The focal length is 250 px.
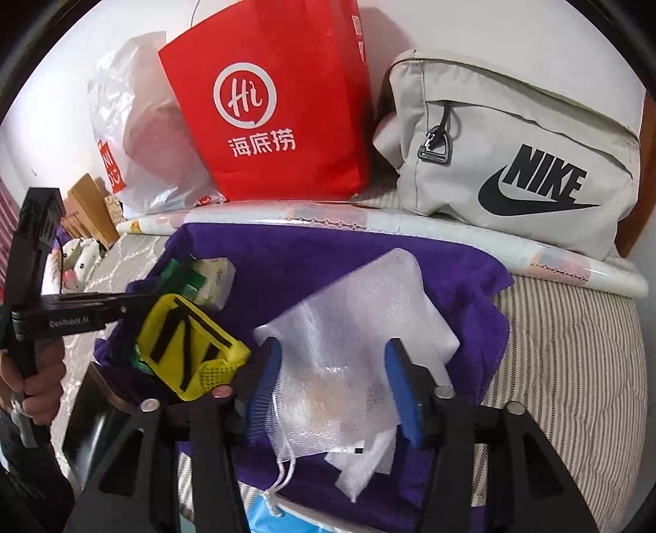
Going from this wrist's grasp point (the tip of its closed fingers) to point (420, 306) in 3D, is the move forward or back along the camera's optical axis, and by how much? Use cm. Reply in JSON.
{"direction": "forward", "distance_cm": 3.0}

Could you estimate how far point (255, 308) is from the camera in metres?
0.227

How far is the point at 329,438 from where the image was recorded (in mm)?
142

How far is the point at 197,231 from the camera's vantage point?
10.76 inches

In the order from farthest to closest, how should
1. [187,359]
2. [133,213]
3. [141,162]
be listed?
1. [133,213]
2. [141,162]
3. [187,359]

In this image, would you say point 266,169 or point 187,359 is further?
point 266,169

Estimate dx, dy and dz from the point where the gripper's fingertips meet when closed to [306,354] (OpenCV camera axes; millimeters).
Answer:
(-20, 17, 43)

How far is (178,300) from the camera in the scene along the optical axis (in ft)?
0.635

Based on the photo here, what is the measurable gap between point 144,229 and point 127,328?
221 millimetres

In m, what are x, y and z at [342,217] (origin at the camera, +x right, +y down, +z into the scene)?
(0.008, -0.058, 0.236)

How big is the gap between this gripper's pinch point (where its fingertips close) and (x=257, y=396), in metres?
0.059

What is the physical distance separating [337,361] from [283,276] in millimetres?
108

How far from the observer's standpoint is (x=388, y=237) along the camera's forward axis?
8.26 inches

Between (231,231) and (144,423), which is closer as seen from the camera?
(144,423)

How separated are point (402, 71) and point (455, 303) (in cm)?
22.4

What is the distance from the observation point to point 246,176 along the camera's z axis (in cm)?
31.0

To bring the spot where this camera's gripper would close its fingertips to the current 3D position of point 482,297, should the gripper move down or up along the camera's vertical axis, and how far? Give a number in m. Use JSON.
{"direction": "up", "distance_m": 0.023}

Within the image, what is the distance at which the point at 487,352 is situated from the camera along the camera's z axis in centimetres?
14.0

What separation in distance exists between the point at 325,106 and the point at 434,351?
0.237m

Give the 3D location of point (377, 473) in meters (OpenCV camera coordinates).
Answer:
(0.027, 0.121, 0.122)

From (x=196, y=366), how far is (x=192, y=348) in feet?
0.052

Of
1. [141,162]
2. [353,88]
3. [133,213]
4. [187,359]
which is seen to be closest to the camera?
[187,359]

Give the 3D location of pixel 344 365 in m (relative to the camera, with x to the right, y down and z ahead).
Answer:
(0.007, 0.058, 0.165)

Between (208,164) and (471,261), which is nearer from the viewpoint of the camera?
(471,261)

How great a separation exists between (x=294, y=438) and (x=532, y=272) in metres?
0.249

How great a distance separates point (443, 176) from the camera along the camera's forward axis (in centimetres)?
20.6

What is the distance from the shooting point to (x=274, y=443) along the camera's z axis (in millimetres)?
144
